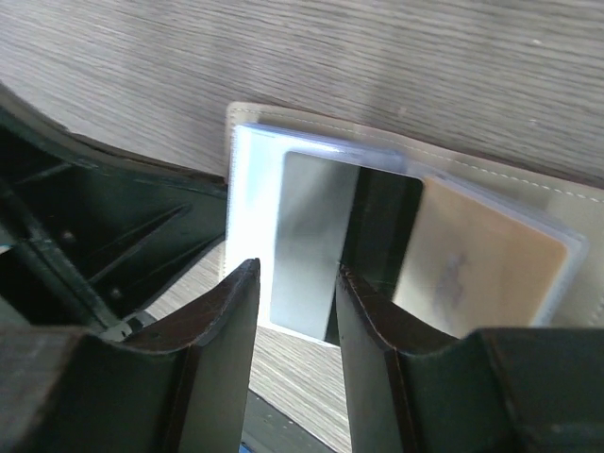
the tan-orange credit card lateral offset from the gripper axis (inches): 2.4 right
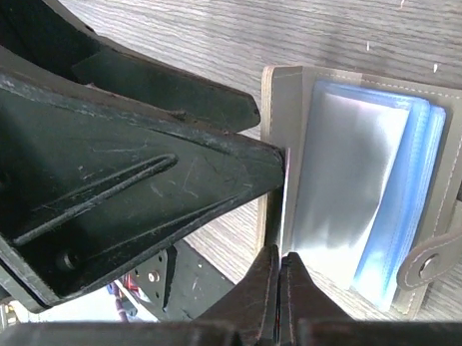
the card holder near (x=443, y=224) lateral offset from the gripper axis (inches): 2.7 right
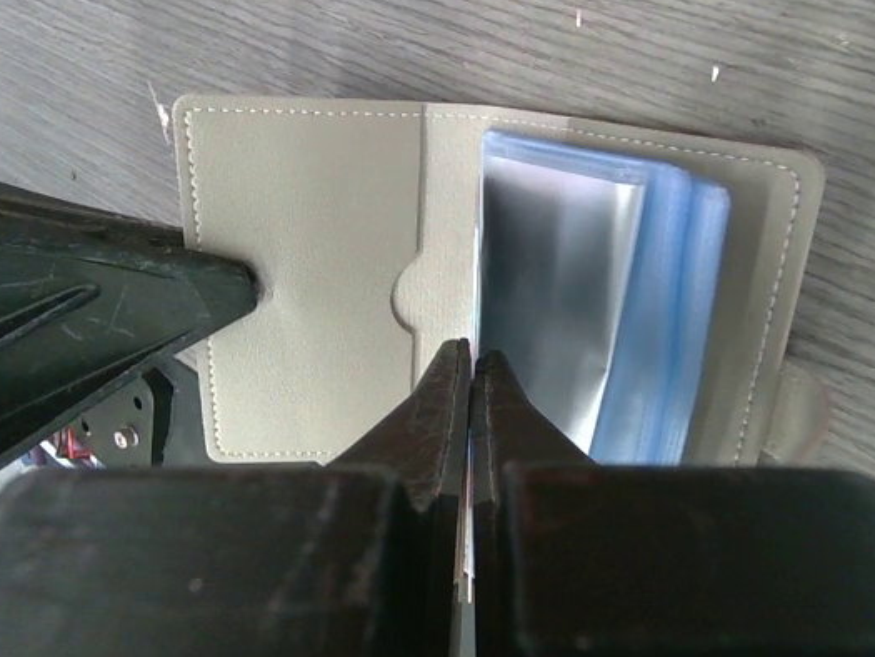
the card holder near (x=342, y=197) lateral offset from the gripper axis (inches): 1.4 left
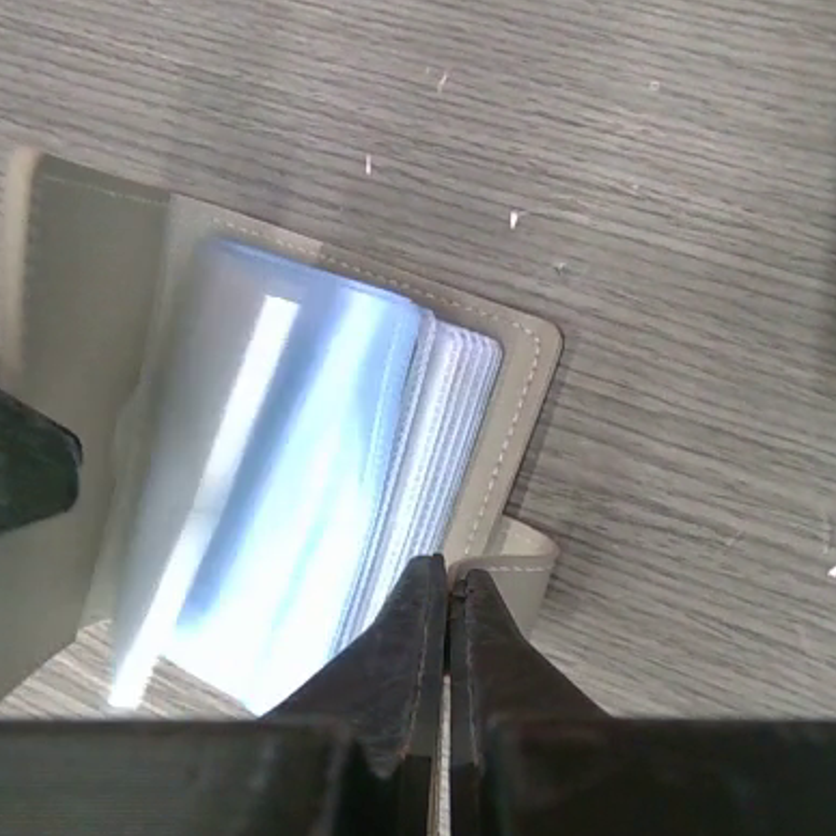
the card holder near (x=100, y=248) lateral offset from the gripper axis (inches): 2.7 left
